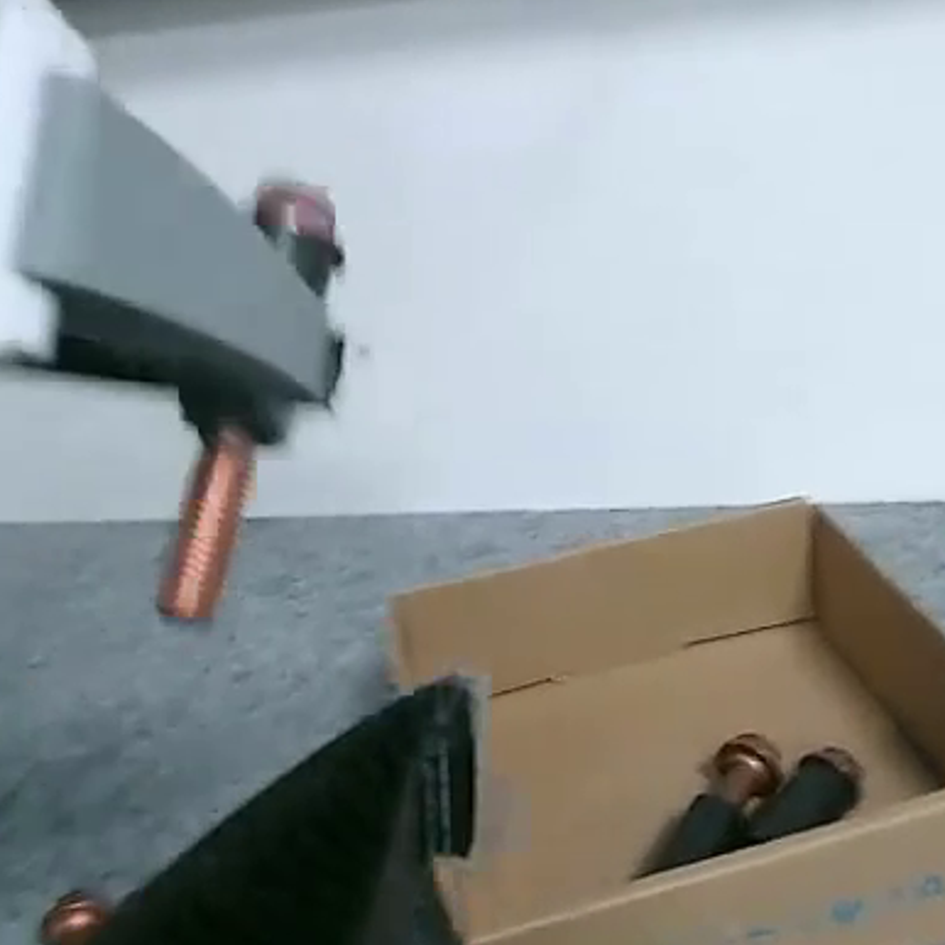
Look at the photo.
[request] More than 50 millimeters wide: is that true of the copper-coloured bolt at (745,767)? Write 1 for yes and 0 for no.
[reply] 0
